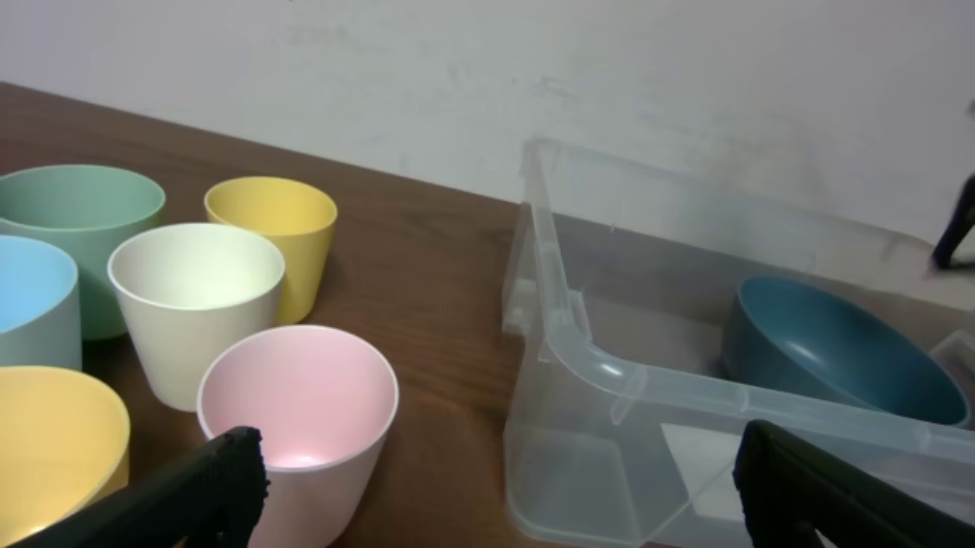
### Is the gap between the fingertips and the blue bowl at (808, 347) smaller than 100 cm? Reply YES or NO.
YES

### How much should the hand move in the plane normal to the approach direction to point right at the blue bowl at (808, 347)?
right 27.8 cm, down 17.5 cm

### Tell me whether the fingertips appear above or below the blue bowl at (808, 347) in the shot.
below

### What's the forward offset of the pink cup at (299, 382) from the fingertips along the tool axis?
11.9 cm

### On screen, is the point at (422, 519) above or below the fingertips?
below

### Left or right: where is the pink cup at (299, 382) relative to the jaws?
left

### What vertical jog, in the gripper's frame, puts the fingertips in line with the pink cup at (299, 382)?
down 7.9 cm

